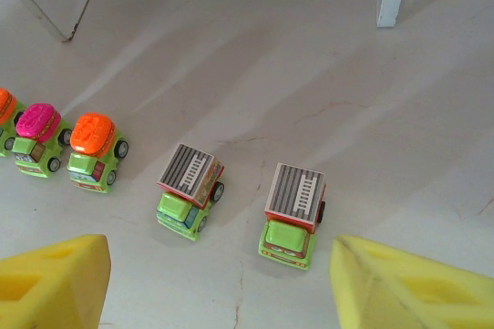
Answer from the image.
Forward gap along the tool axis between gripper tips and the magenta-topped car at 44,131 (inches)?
The magenta-topped car at 44,131 is 6.4 in ahead.
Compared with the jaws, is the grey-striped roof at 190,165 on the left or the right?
From what I can see, left.
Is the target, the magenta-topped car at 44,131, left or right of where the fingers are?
Going by the photo, left.
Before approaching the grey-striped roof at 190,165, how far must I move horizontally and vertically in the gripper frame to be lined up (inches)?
To center the grey-striped roof at 190,165 on the tool axis, the gripper moves 0.7 in left and 1.7 in down.
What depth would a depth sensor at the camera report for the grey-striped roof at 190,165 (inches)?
It's 8.3 in away.
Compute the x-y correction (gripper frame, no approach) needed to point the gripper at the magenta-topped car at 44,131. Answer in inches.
The gripper should go 5.1 in left and 2.0 in down.
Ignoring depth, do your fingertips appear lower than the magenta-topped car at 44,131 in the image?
Yes.
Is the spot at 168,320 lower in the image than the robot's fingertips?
Yes.
